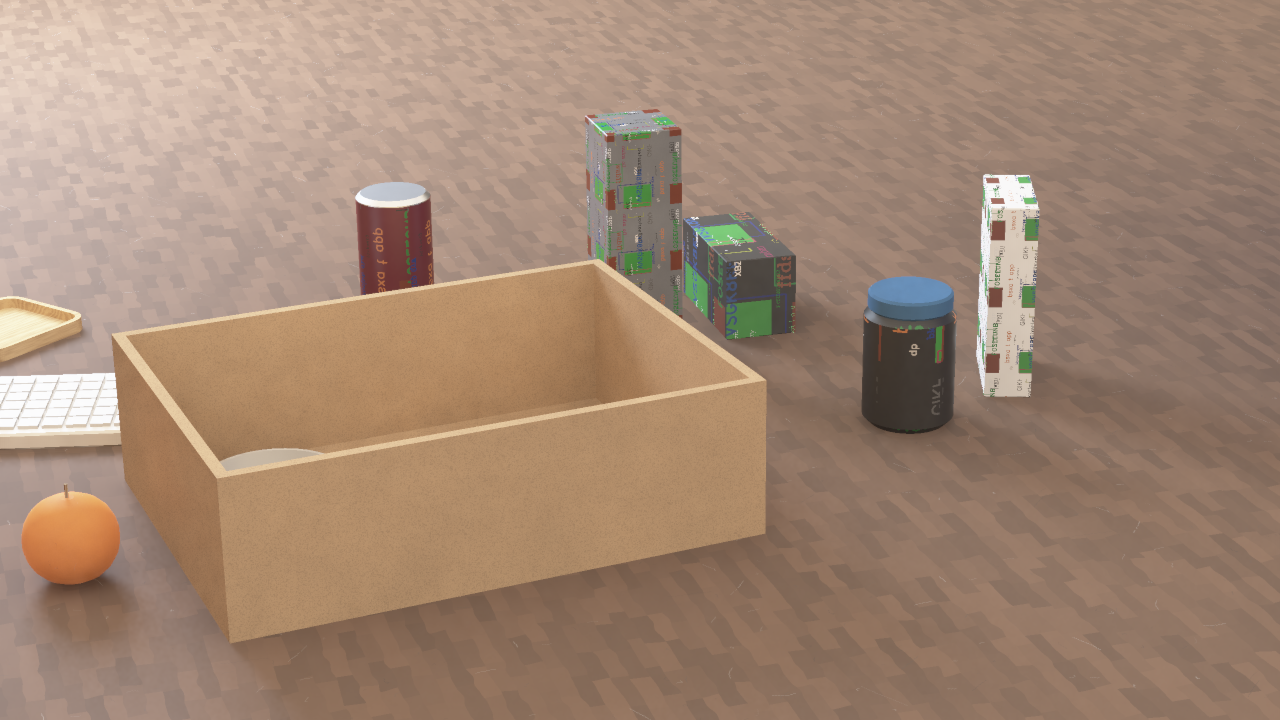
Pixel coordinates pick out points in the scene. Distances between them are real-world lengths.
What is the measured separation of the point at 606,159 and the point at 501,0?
1.425m

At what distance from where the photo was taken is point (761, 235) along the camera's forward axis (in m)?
2.220

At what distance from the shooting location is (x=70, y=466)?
1933 millimetres

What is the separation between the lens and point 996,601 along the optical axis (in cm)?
169.6

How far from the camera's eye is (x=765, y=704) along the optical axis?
61.62 inches

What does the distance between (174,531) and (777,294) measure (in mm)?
639

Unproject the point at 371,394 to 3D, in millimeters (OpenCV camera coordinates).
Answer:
(-213, 27, 1961)

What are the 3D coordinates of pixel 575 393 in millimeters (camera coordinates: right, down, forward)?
(-53, 28, 2037)

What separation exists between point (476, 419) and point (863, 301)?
1.442 ft

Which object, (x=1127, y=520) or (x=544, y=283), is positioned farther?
(x=544, y=283)

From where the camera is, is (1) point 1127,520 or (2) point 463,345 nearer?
(1) point 1127,520

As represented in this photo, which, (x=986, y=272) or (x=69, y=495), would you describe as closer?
(x=69, y=495)

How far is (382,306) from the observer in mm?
1940

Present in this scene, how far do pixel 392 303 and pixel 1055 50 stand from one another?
1.444m

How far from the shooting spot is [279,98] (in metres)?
2.966

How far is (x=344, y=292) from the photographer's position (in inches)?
90.88

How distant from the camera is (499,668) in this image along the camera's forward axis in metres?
1.614

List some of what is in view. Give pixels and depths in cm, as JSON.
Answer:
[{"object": "jar", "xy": [909, 355], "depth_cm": 194.5}, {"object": "box", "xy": [739, 275], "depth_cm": 216.0}]
